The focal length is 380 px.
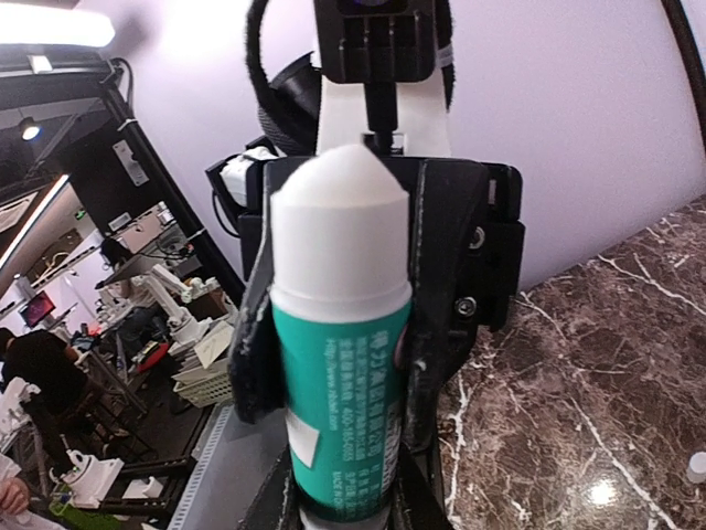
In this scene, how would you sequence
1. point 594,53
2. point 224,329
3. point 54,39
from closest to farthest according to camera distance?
point 54,39, point 594,53, point 224,329

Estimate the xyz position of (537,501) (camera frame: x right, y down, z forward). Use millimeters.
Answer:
(202, 243, 303)

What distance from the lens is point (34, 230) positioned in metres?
3.880

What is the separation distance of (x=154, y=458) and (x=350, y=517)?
2.737 metres

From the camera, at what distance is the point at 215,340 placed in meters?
0.830

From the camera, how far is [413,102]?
0.413 feet

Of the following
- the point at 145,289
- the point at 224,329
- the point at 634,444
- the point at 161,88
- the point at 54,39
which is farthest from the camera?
the point at 145,289

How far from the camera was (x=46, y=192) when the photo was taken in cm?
390.6

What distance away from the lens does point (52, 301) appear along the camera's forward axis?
2652 millimetres

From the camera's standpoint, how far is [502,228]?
12.1 cm

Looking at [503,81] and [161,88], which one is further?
[161,88]

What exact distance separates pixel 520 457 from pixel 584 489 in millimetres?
90

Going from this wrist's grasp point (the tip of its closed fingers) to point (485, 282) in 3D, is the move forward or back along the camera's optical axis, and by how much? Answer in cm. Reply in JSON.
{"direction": "forward", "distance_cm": 3.3}

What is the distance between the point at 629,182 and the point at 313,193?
0.749m

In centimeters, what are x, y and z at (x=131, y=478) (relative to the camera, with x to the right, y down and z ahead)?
(-50.2, 50.6, 70.6)

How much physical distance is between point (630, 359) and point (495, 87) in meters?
0.445

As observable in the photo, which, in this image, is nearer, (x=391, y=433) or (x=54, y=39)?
(x=391, y=433)

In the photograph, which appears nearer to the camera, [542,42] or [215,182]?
[215,182]

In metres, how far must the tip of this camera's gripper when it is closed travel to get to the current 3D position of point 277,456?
0.564

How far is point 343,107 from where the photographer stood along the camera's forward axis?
0.428ft

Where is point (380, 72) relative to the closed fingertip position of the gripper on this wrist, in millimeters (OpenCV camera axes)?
(11, -110, 11)

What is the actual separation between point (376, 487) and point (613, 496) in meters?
0.367

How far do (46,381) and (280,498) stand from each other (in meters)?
2.647

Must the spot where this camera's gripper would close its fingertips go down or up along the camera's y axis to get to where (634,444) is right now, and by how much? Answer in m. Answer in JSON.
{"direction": "down", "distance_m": 0.135}

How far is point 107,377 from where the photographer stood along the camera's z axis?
2.772 m

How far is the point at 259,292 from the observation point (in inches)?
2.64

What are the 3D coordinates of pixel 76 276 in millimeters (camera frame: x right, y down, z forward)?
(-2587, 105, 3059)
